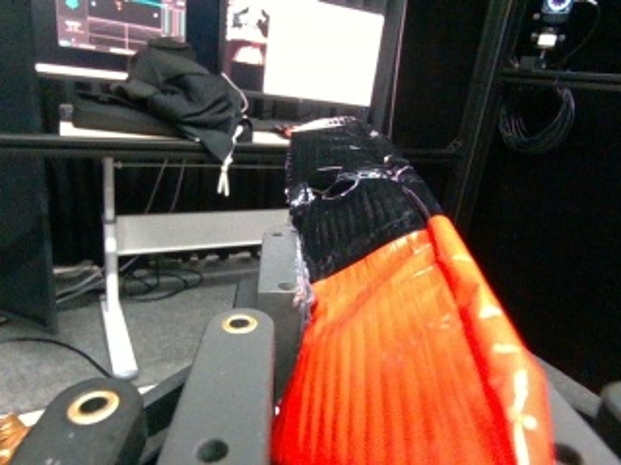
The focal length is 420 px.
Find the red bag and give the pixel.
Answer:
[404,357]

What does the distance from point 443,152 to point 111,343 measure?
1.24 metres

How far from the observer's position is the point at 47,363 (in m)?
1.29

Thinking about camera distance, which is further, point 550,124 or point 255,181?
point 255,181

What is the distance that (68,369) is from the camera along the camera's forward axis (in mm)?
1276

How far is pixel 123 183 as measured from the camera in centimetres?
162.3

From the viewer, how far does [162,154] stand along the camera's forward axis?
3.024 ft

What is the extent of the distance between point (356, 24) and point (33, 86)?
3.522 ft

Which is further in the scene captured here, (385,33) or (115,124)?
(385,33)

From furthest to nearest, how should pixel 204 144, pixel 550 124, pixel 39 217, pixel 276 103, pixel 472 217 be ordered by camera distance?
pixel 276 103 → pixel 472 217 → pixel 550 124 → pixel 39 217 → pixel 204 144

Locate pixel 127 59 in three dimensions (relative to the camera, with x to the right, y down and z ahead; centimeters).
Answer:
(-55.9, -52.9, 125.1)

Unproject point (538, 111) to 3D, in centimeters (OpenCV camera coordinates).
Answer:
(66.2, -35.4, 125.2)

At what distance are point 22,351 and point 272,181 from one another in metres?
1.11

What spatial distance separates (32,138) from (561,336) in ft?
4.66

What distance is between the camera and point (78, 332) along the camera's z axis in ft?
4.74

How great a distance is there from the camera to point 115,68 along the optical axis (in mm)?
1247

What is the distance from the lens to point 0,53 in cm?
99.6

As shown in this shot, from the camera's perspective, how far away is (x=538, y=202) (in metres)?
1.27
